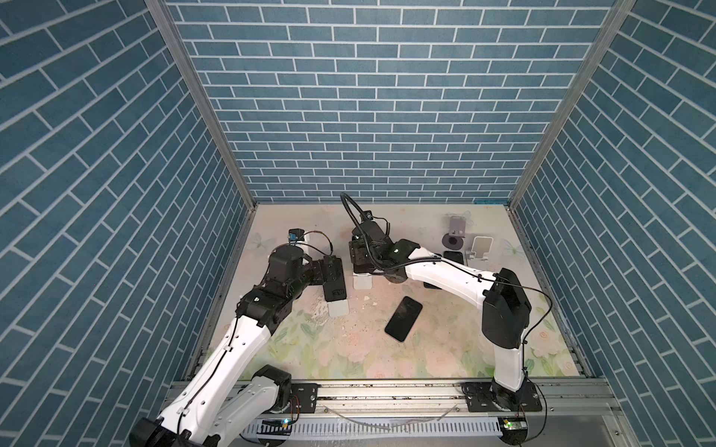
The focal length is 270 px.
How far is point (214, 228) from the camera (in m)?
0.992
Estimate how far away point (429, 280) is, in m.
0.594
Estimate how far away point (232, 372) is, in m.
0.452
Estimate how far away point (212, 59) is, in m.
0.824
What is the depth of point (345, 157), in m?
1.088
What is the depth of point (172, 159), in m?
0.782
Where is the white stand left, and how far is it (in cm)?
(339, 308), 91.8 cm
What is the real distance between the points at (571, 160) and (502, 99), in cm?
30.7
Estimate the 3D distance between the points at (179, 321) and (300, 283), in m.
0.468
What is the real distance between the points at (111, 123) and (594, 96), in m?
1.273
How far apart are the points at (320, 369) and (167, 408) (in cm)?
45.5
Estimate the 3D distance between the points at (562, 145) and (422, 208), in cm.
55.8
